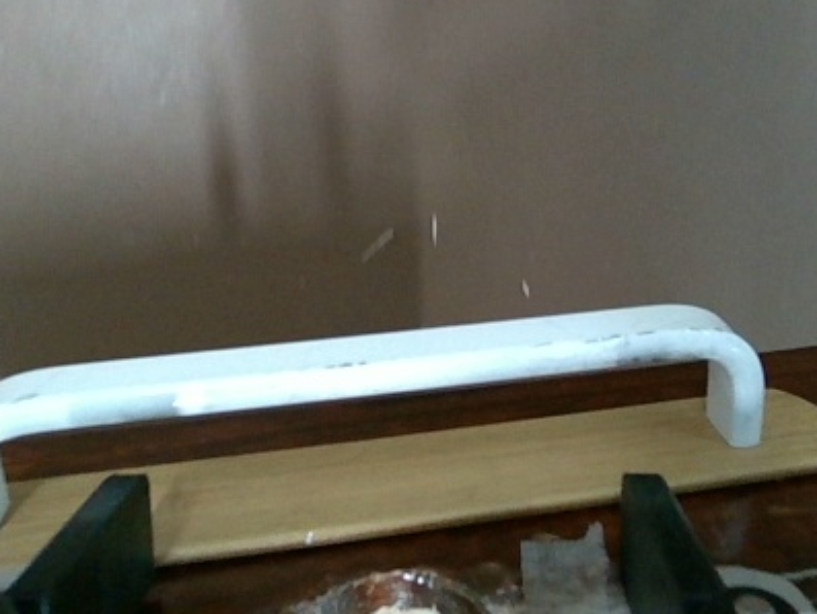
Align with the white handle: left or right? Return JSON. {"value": "left"}
